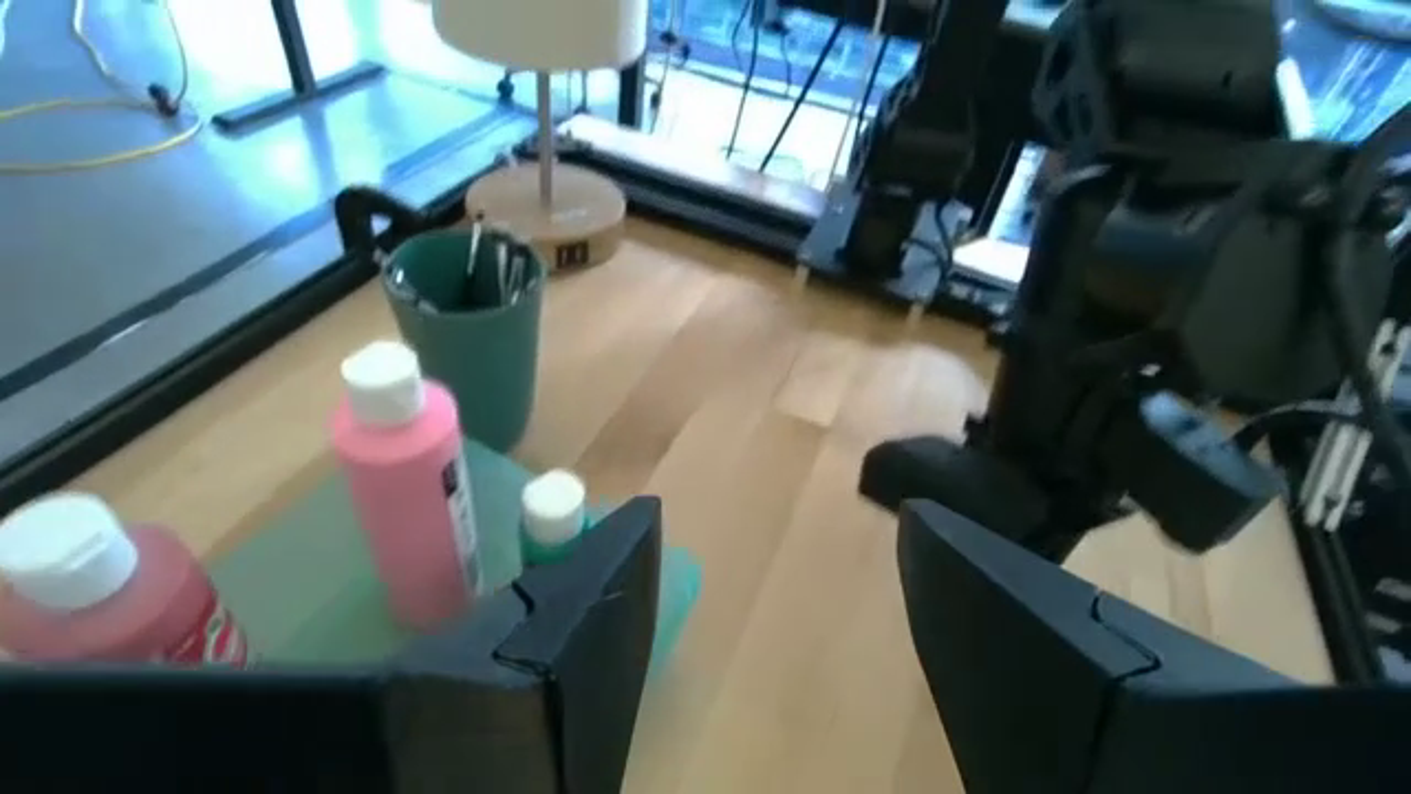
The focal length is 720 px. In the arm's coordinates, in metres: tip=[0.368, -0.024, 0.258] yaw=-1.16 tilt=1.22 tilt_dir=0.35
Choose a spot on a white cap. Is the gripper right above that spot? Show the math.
White cap: at (67, 543)
Spot straight below the gripper: below the picture
Gap right in the picture ≈ -0.179 m
Gap up in the picture ≈ 0.056 m
Picture right, in the arm's axes = (cos(yaw), sin(yaw)) = (cos(-1.16), sin(-1.16)) = (0.399, -0.917)
Picture up, in the arm's axes = (-sin(yaw), cos(yaw)) = (0.917, 0.399)
Move = gap right · picture right + gap up · picture up = -0.179 · (0.399, -0.917) + 0.056 · (0.917, 0.399) = (-0.020, 0.186) m
Goal = tip + move = (0.368, -0.024) + (-0.020, 0.186) = (0.348, 0.162) m
Distance to move = √((-0.020)² + 0.186²) = 0.187 m
Lined up (within 0.02 m)? 0.187 ≥ 0.02, so no
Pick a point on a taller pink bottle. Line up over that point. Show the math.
Taller pink bottle: at (393, 417)
Spot straight below the gripper: below the picture
Gap right in the picture ≈ -0.115 m
Gap up in the picture ≈ 0.133 m
Picture right, in the arm's axes = (cos(yaw), sin(yaw)) = (cos(-1.16), sin(-1.16)) = (0.399, -0.917)
Picture up, in the arm's axes = (-sin(yaw), cos(yaw)) = (0.917, 0.399)
Move = gap right · picture right + gap up · picture up = -0.115 · (0.399, -0.917) + 0.133 · (0.917, 0.399) = (0.076, 0.159) m
Goal = tip + move = (0.368, -0.024) + (0.076, 0.159) = (0.444, 0.135) m
Distance to move = √(0.076² + 0.159²) = 0.176 m
Lined up before moving (within 0.02 m)? 0.176 ≥ 0.02, so no
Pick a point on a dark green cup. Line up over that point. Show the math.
Dark green cup: at (472, 342)
Spot straight below the gripper: below the picture
Gap right in the picture ≈ -0.113 m
Gap up in the picture ≈ 0.237 m
Picture right, in the arm's axes = (cos(yaw), sin(yaw)) = (cos(-1.16), sin(-1.16)) = (0.399, -0.917)
Picture up, in the arm's axes = (-sin(yaw), cos(yaw)) = (0.917, 0.399)
Move = gap right · picture right + gap up · picture up = -0.113 · (0.399, -0.917) + 0.237 · (0.917, 0.399) = (0.172, 0.198) m
Goal = tip + move = (0.368, -0.024) + (0.172, 0.198) = (0.540, 0.174) m
Distance to move = √(0.172² + 0.198²) = 0.262 m
Lined up before moving (within 0.02 m)? 0.262 ≥ 0.02, so no
